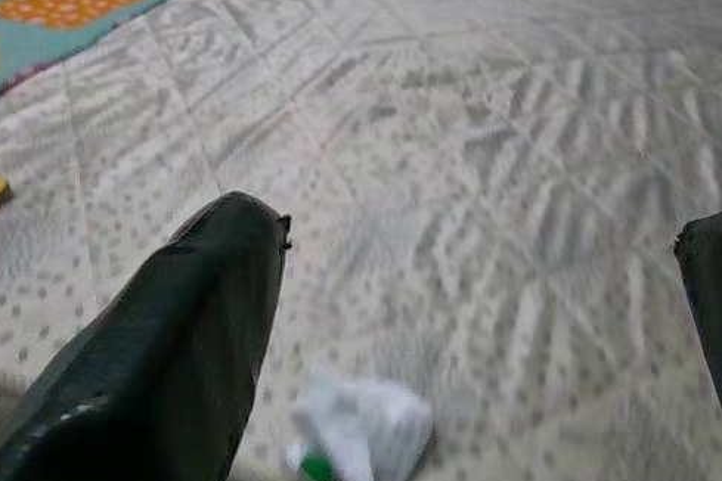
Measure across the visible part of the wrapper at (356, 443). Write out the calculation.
Actual size ≈ 7.2 cm
Opposite edges: (293, 410), (411, 473)
Size in pixels = √((411 - 293)² + (473 - 410)²) = 134 px
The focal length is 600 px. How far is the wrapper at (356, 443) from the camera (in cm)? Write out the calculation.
Distance = focal length · actual size / size in pixels = 600 · 7.2 / 134 = 32.2 cm
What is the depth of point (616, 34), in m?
0.798
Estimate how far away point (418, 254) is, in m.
0.456
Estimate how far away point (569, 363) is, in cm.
39.6
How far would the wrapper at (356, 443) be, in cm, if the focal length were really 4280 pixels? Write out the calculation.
Distance = focal length · actual size / size in pixels = 4280 · 7.2 / 134 = 230.0 cm
